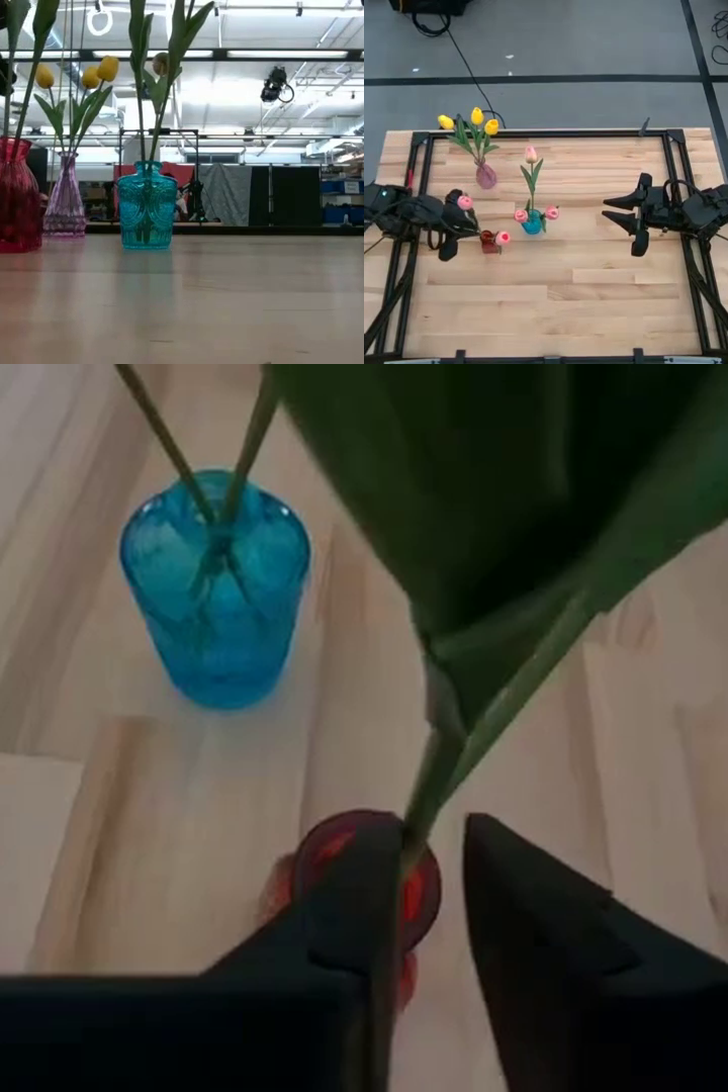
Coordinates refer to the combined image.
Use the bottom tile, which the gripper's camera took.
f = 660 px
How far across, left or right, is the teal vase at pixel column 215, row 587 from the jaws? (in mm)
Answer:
left: 70 millimetres
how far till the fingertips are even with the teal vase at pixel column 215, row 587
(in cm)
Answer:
15.0 centimetres
